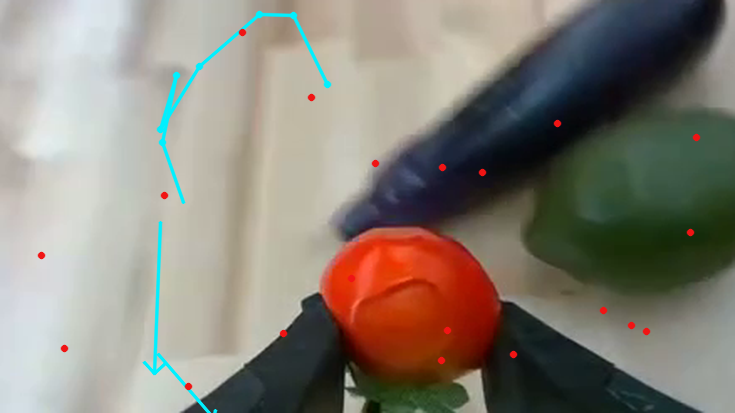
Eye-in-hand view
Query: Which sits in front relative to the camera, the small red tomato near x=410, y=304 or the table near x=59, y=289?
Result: The small red tomato
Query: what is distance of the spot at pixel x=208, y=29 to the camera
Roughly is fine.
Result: 0.29 m
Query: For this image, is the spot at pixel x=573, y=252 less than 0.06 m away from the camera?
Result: No
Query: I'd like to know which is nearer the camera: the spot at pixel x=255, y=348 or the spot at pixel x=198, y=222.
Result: The spot at pixel x=255, y=348
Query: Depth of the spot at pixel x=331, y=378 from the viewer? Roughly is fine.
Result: 0.08 m
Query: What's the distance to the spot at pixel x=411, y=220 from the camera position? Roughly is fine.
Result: 0.19 m
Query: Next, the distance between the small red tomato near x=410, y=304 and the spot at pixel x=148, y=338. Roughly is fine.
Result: 0.15 m
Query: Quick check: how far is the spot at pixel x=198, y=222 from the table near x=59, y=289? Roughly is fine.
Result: 0.07 m
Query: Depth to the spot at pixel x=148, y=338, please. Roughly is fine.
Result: 0.21 m
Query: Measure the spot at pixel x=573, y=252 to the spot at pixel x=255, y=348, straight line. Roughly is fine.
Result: 0.11 m
